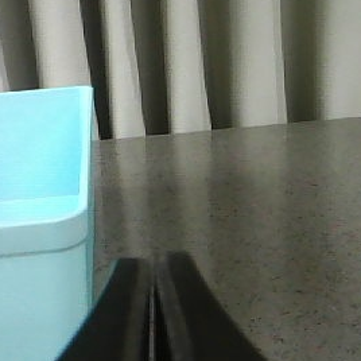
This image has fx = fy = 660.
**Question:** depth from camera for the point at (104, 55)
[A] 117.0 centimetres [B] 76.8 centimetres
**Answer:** [B]

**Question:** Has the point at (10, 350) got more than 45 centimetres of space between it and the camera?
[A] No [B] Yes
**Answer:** [A]

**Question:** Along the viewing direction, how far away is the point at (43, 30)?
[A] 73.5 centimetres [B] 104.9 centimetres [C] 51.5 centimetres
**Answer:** [A]

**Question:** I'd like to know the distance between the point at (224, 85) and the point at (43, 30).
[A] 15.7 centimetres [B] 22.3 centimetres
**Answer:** [B]

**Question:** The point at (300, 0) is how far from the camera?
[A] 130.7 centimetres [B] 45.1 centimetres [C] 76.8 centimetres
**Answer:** [C]

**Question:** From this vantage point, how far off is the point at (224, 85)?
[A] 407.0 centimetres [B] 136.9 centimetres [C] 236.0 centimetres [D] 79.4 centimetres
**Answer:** [D]

